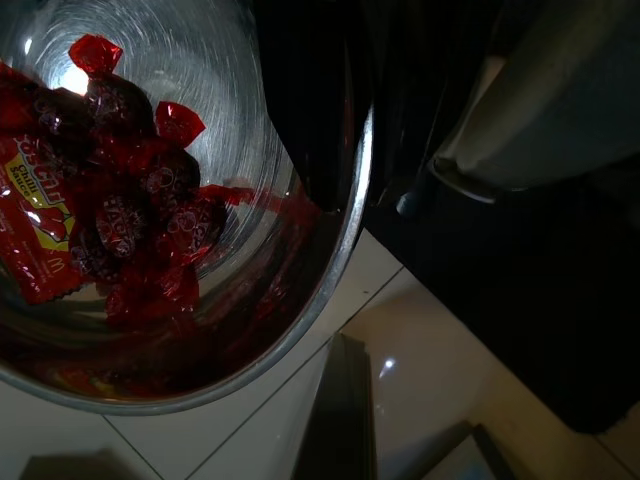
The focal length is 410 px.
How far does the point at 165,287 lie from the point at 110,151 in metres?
0.054

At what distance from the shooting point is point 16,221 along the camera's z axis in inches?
5.85

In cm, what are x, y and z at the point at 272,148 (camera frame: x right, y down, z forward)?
(-1.7, -3.0, 14.1)

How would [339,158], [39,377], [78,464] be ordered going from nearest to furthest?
[339,158] → [39,377] → [78,464]

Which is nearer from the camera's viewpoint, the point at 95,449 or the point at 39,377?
the point at 39,377

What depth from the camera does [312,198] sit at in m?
0.082

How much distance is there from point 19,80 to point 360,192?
0.492 ft

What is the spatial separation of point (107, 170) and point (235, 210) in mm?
49

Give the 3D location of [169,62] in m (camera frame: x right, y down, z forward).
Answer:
(-0.056, -0.064, 0.149)

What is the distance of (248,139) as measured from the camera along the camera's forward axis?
14.5 cm

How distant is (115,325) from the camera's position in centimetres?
15.9

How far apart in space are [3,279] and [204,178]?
8.6 centimetres

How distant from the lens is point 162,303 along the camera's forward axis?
0.157 meters

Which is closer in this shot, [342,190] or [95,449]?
[342,190]

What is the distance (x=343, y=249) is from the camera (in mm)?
92

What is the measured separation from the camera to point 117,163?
0.149 metres

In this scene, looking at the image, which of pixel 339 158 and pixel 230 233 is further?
pixel 230 233

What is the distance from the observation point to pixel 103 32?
0.151 m

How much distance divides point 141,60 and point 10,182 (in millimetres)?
64

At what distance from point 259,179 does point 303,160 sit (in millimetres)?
77

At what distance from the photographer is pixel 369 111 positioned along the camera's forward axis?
0.234 ft

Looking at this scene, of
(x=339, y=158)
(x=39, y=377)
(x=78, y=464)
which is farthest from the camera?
(x=78, y=464)

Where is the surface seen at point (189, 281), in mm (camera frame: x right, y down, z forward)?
(-50, 18, 156)
